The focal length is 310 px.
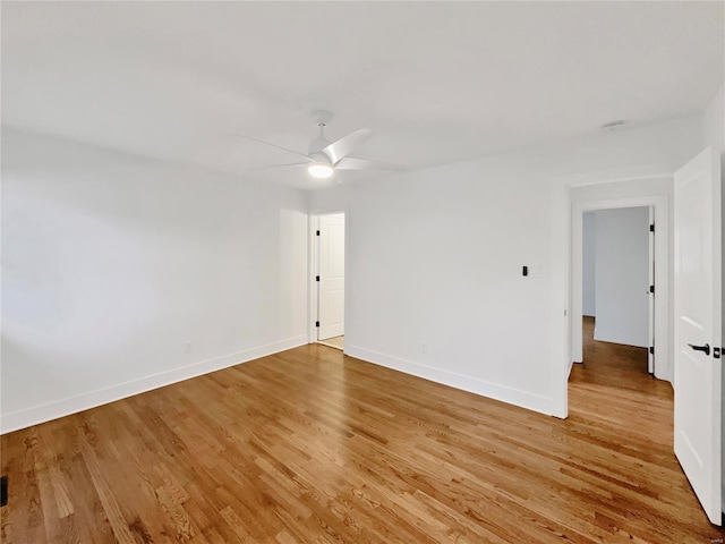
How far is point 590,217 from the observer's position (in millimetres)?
7617

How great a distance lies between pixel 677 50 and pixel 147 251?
441 centimetres

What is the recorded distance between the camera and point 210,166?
3668 mm

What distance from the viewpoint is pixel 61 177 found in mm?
2875

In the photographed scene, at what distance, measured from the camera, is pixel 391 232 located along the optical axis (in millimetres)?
4074

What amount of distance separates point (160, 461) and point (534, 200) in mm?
3768

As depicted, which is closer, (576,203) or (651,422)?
(651,422)

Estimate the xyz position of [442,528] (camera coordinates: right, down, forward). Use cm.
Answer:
(43, 138, 169)

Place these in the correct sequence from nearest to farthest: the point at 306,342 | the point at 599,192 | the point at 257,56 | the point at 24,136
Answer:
the point at 257,56
the point at 24,136
the point at 599,192
the point at 306,342

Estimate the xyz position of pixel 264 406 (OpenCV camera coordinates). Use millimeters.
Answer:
(-962, 1318, 3086)

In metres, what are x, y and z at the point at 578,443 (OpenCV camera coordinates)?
(1.69, 1.34, 2.46)

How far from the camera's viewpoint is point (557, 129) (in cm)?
254

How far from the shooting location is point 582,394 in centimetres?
336

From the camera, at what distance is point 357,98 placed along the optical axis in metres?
2.02

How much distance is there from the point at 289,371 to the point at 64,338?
2.23 m

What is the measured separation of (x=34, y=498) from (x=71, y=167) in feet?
8.71

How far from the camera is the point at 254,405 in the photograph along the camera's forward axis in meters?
3.11

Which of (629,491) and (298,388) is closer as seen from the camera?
(629,491)

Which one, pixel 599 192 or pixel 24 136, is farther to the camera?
pixel 599 192

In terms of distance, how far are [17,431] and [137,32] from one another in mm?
3317

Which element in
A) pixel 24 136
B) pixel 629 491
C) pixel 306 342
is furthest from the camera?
pixel 306 342

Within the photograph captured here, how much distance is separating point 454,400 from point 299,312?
2765 millimetres

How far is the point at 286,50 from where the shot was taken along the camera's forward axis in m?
1.56
